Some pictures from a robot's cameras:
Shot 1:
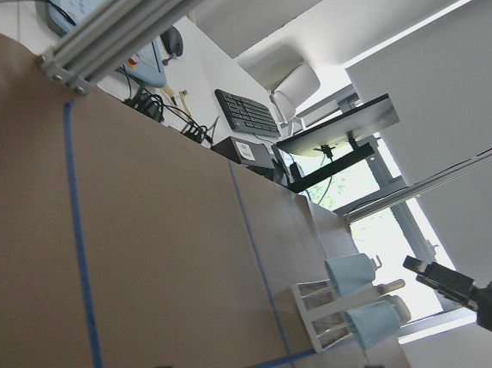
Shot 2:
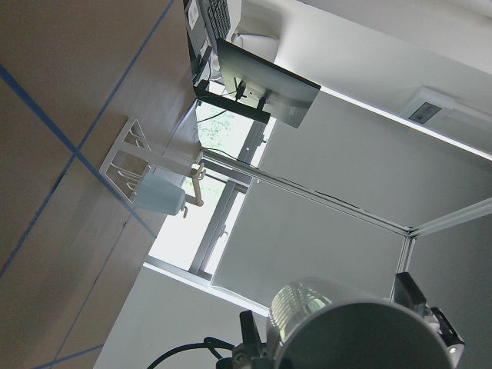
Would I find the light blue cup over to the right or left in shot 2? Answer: left
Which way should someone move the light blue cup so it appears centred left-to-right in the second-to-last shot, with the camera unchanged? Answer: left
